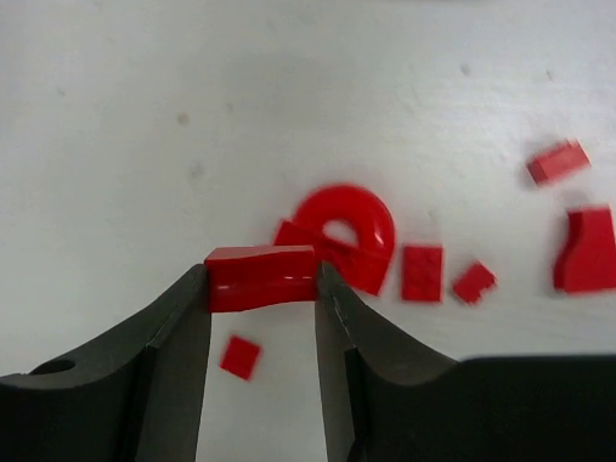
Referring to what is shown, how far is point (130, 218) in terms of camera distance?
0.768 ft

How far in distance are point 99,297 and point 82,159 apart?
2.79 inches

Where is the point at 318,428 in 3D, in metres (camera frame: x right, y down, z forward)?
(0.005, 0.088, 0.218)

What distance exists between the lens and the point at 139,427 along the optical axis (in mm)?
70

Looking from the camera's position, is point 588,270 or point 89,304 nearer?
point 588,270

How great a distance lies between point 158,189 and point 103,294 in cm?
6.1

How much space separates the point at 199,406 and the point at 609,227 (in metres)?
0.163

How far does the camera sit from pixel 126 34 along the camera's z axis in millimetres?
234

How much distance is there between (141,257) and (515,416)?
22.2 centimetres

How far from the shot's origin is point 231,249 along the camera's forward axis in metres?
0.152

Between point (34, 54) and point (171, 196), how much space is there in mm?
112

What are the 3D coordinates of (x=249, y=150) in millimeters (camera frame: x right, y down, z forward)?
(-27, -38, 223)

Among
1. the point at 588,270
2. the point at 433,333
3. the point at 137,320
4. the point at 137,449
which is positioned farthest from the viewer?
the point at 433,333

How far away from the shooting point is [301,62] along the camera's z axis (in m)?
0.218

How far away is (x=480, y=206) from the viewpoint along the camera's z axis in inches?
8.08

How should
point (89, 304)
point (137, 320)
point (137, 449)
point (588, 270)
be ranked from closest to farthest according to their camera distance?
point (137, 449) → point (137, 320) → point (588, 270) → point (89, 304)

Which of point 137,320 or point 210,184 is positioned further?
point 210,184

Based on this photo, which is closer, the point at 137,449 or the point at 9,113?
the point at 137,449

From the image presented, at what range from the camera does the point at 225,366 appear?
22.5cm

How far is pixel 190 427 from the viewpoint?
0.107 meters

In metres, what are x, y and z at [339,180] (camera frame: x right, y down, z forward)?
(0.014, -0.023, 0.216)

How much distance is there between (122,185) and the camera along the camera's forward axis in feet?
0.770

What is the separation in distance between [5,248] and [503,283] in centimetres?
24.7
